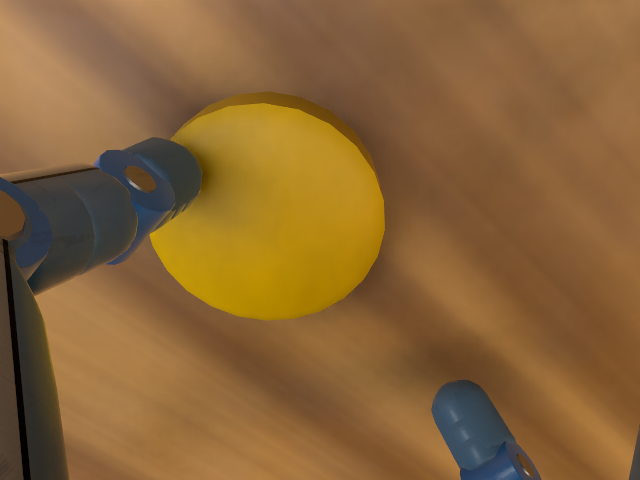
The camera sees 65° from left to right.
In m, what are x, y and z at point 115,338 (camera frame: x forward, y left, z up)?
(0.169, 0.069, -0.033)

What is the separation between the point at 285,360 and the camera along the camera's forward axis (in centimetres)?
17.3

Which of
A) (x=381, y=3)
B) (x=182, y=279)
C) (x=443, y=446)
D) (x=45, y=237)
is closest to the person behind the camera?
(x=45, y=237)

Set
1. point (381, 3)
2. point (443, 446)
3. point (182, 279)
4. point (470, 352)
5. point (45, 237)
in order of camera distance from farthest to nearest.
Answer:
point (443, 446)
point (470, 352)
point (182, 279)
point (381, 3)
point (45, 237)

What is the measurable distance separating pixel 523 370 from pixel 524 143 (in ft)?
0.271

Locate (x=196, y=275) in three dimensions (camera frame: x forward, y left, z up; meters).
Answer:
(0.137, 0.034, -0.010)

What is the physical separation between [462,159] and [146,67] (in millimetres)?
87

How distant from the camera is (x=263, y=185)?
0.124 meters

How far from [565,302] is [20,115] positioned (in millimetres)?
169

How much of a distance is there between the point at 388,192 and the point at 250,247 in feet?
0.138

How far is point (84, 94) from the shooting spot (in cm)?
13.0

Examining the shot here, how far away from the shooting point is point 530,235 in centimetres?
14.8

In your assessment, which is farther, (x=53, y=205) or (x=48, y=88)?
(x=48, y=88)

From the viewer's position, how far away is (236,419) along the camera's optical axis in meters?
0.187

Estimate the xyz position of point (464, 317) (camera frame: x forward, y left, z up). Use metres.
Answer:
(0.163, -0.047, -0.025)

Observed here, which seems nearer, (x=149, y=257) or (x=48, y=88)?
(x=48, y=88)

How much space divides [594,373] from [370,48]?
0.135 metres

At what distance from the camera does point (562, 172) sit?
0.454ft

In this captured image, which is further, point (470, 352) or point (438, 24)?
point (470, 352)

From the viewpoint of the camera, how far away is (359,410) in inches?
7.22

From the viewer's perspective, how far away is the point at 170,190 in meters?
0.100

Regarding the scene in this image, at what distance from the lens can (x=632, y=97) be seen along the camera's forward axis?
12.8cm

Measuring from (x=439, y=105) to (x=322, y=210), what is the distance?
41 mm
